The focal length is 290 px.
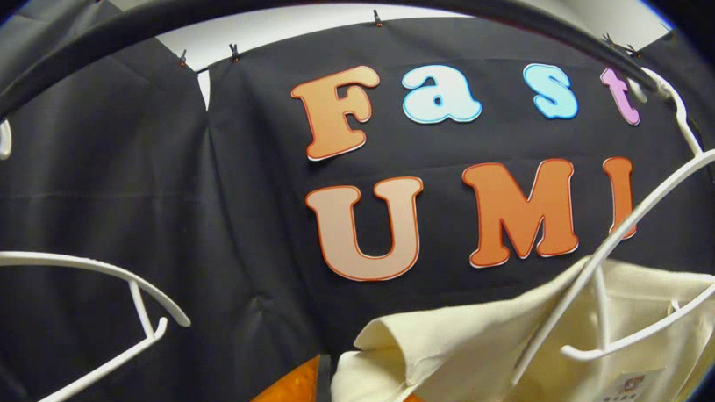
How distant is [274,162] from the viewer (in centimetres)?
101.9

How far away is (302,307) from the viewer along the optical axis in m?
0.967

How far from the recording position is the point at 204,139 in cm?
98.9

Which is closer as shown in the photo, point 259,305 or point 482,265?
point 482,265

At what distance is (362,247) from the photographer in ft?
2.879

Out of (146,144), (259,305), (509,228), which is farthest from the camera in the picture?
(259,305)

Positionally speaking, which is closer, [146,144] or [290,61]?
[146,144]

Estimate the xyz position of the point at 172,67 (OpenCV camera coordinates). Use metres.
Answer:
(-0.708, -0.635, 0.818)

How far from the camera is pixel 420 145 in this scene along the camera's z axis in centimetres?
86.4

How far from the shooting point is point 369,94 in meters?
0.930

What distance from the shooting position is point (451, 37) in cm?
89.3

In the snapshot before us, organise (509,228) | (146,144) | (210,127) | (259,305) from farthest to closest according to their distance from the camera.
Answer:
(210,127), (259,305), (509,228), (146,144)

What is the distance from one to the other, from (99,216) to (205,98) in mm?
924

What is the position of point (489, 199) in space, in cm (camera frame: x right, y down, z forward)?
(39.8, -1.2, 78.5)

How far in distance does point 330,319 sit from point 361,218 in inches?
17.29

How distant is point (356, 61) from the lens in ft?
3.167

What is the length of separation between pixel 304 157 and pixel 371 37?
64.3 cm

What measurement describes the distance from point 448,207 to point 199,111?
3.486ft

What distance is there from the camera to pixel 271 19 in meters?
1.091

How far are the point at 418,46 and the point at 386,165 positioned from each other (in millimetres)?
579

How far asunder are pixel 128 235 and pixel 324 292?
67.6 centimetres

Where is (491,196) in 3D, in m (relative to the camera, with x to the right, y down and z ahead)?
(0.407, -0.025, 0.784)
